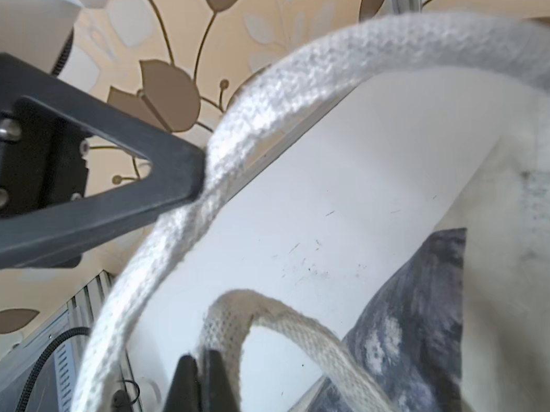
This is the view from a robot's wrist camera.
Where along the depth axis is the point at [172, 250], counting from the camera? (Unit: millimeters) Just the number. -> 102
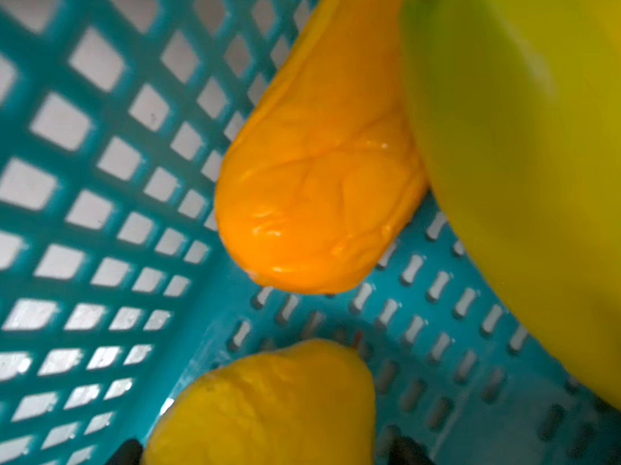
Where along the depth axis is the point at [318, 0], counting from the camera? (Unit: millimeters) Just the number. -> 101
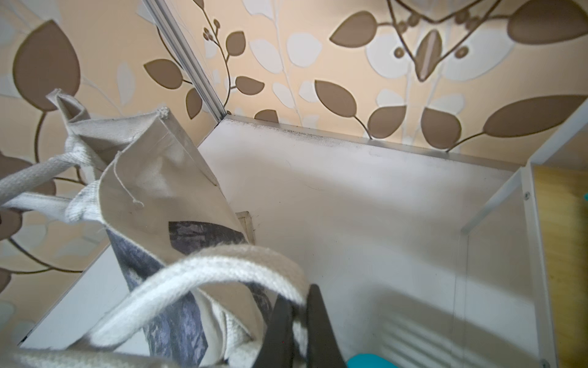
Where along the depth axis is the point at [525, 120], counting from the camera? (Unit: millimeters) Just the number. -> 342
